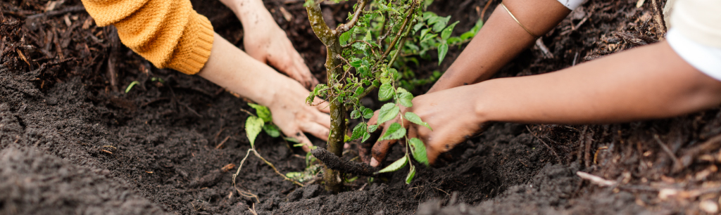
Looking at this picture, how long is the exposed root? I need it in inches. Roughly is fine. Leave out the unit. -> 3
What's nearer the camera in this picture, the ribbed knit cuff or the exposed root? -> exposed root
